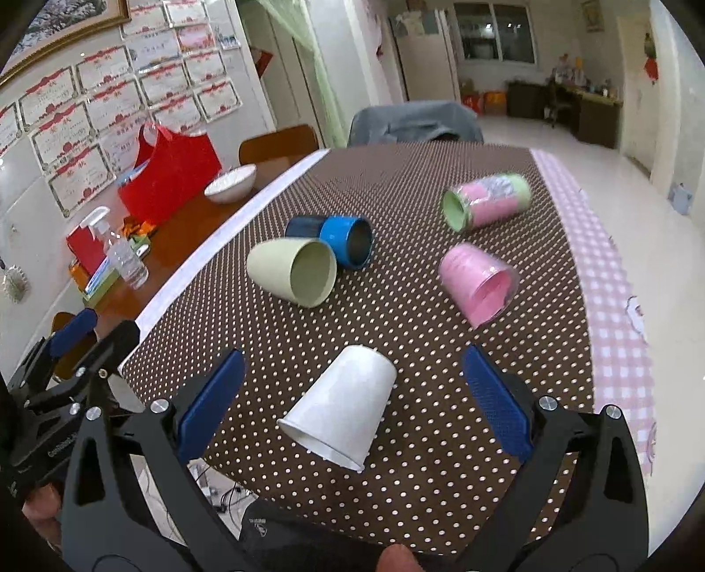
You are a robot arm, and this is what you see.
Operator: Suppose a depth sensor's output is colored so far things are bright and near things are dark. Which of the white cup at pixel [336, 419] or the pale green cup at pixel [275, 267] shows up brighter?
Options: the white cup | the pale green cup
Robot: the pale green cup
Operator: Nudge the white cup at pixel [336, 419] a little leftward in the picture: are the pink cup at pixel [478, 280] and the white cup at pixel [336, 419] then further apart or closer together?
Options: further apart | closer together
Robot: further apart
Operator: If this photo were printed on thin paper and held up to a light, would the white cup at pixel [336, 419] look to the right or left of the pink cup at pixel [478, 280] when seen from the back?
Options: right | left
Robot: right
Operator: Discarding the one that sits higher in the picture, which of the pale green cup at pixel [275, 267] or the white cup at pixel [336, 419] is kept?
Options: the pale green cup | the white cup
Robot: the white cup
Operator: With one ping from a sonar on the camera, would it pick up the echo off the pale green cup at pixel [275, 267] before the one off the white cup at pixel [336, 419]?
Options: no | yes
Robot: no
